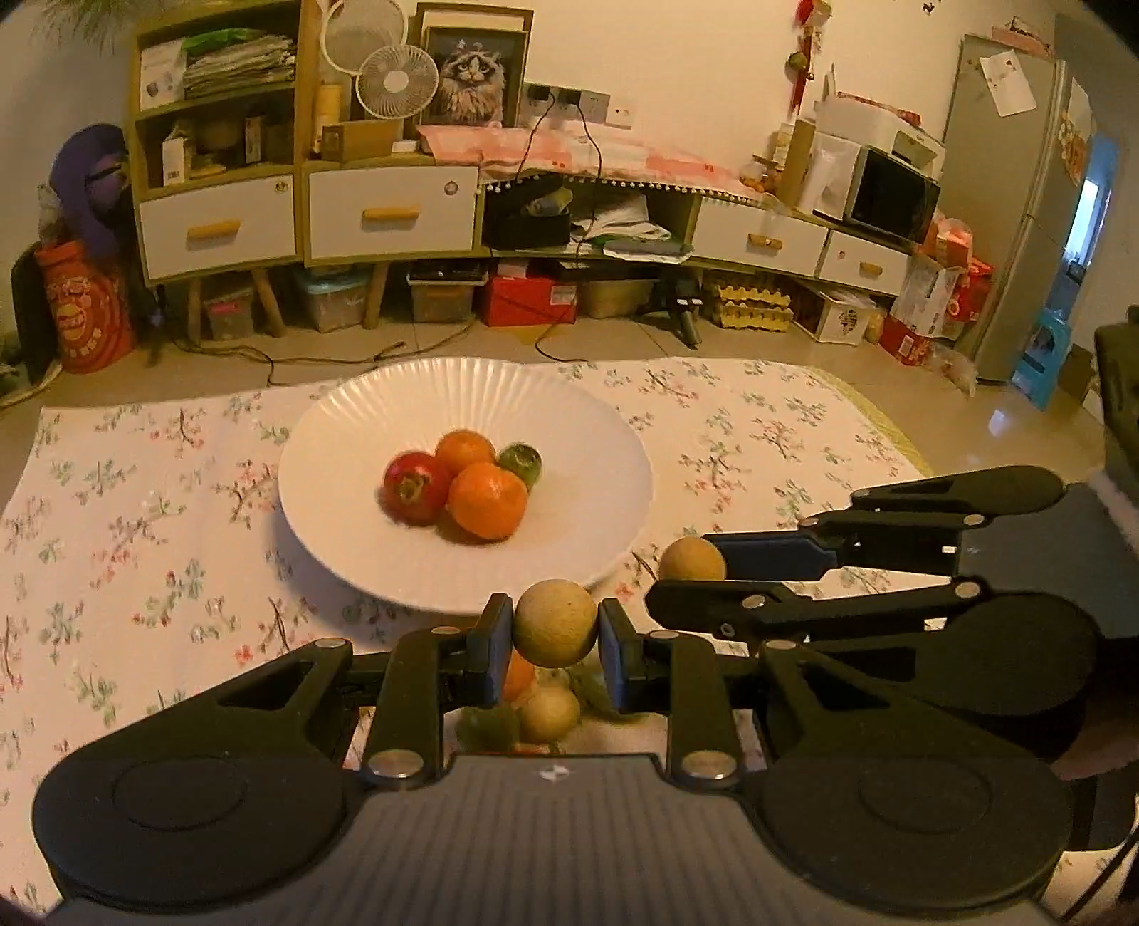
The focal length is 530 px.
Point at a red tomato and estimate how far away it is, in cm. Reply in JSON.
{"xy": [417, 484], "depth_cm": 27.4}
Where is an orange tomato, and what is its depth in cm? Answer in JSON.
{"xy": [488, 496], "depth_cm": 27.4}
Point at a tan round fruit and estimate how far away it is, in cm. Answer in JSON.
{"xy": [555, 615], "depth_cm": 14.0}
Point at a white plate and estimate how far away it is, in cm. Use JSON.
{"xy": [591, 499], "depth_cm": 30.6}
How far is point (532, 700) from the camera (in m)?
0.216
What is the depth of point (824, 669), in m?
0.081
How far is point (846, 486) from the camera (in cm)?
38.1
